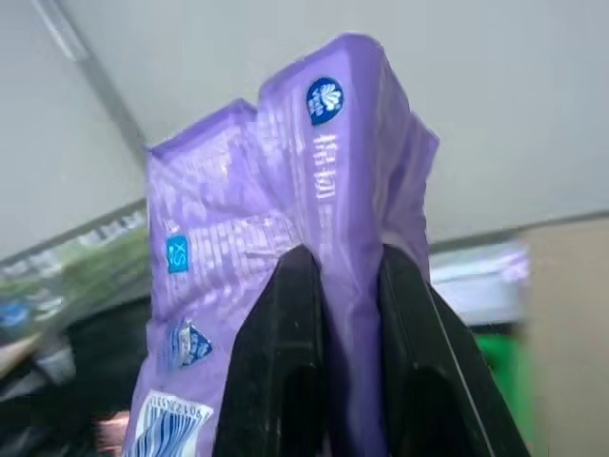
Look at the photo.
pixel of the purple tissue pack:
[284, 239]
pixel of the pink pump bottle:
no pink pump bottle in this image
